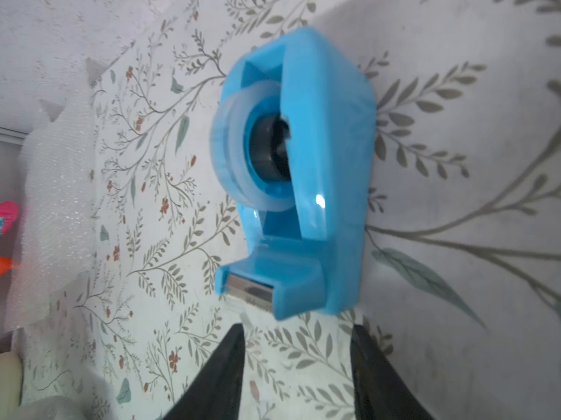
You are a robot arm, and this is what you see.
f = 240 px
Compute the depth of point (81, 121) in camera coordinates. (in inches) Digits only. 14.8
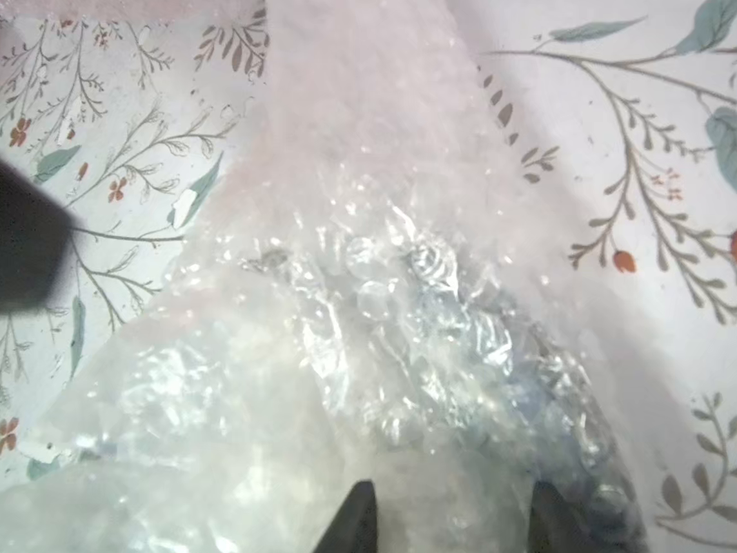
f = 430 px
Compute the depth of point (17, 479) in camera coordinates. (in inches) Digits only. 8.0
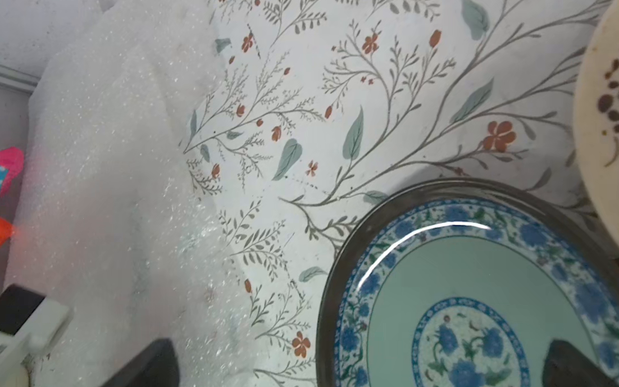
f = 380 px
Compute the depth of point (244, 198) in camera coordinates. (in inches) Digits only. 12.2
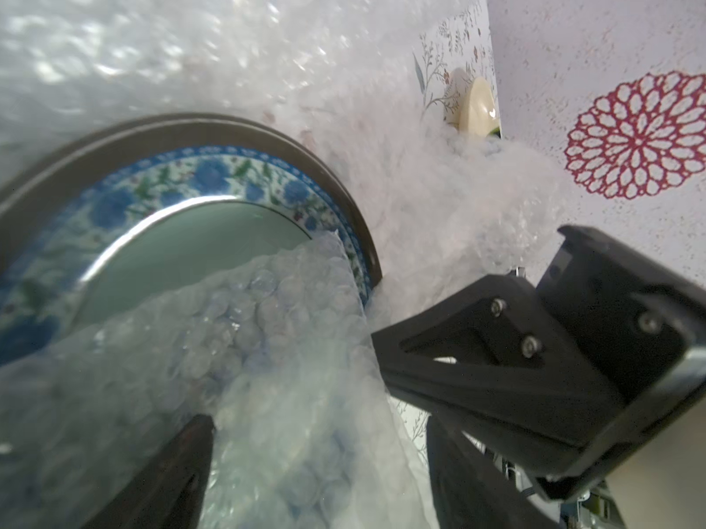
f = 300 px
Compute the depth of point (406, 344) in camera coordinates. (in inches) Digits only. 5.1
